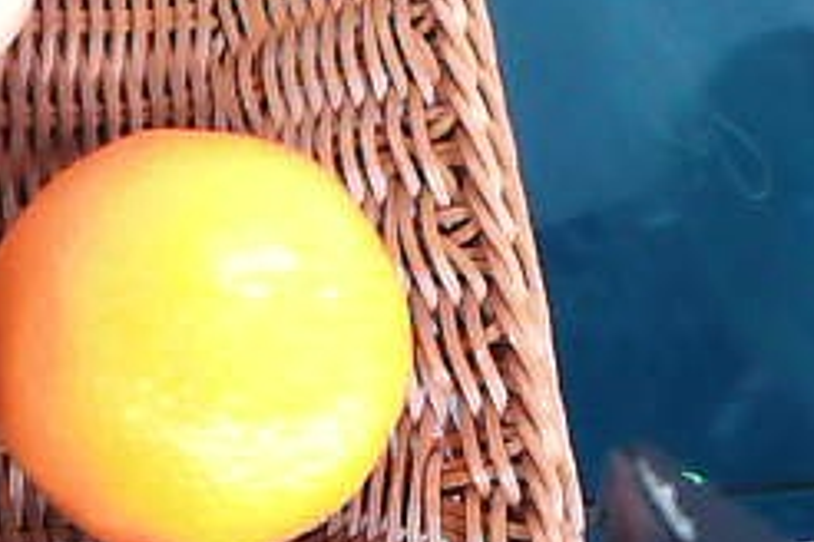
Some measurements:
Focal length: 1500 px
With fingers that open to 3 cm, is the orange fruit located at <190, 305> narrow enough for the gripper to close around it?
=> Nope.
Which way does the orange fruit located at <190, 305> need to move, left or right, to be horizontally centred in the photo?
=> Right.
